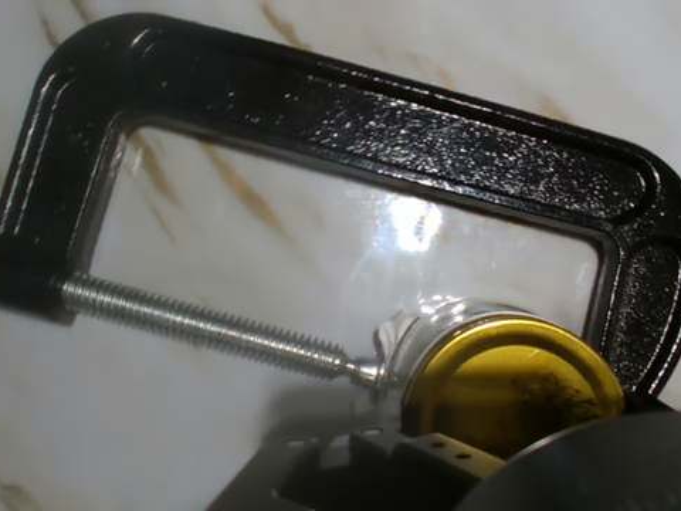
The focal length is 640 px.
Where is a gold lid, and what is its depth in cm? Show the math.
Pixel: (515, 382)
Opposite edges: (402, 424), (592, 350)
Apparent span = √((592 - 402)² + (424 - 350)²) = 204 px
Physical span ≈ 6.5 cm
Depth = focal length · physical span / apparent span = 640 · 6.5 / 204 = 20.4 cm
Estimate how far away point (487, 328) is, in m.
0.20
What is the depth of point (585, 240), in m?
0.29
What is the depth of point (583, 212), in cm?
28.3
